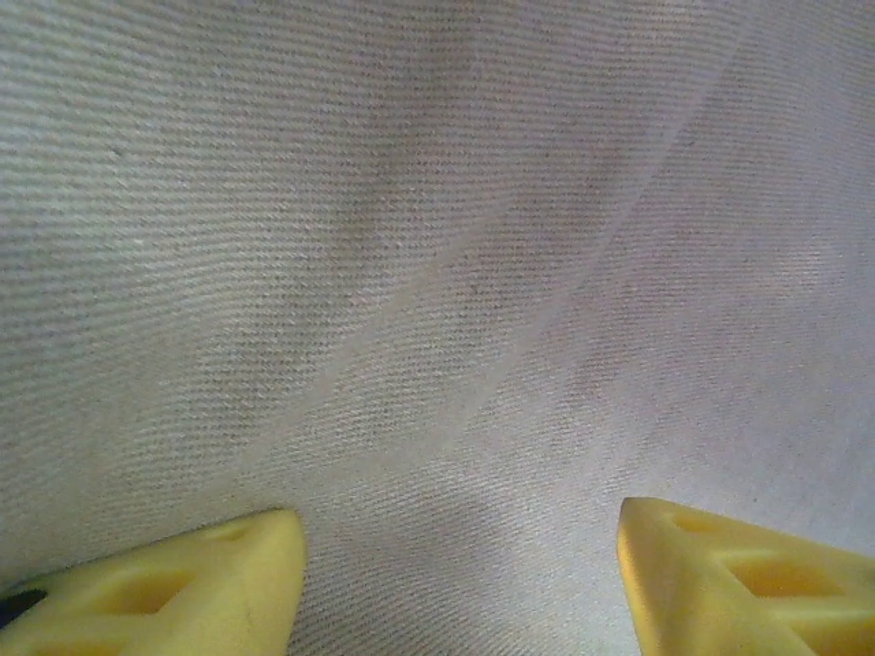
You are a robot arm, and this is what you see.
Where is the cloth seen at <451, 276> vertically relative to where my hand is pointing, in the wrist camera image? Up by 3.9 centimetres
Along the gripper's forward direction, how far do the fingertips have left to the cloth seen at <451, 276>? 2.2 centimetres
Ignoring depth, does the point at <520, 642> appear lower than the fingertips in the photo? Yes
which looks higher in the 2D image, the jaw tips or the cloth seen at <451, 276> The cloth seen at <451, 276>
